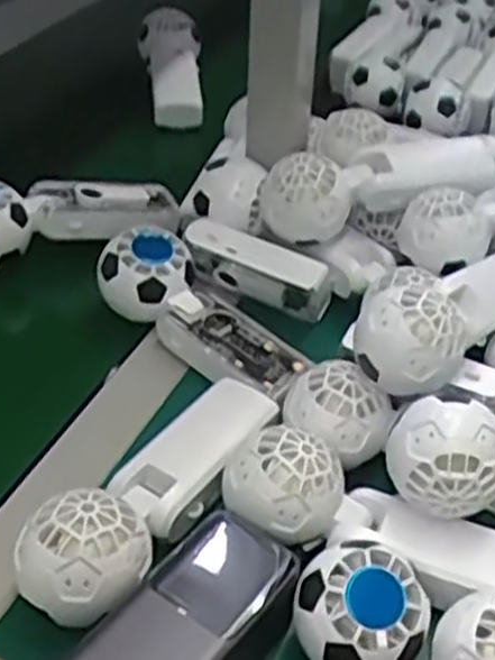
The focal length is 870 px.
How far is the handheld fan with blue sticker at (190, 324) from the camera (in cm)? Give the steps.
Endpoints: (106, 244), (288, 389)
Actual span ≈ 15.2 cm
Span in pixels = sqrt((288 - 106)^2 + (389 - 244)^2) = 233 px
Distance = focal length * actual span / span in pixels = 870 * 15.2 / 233 = 56.8 cm
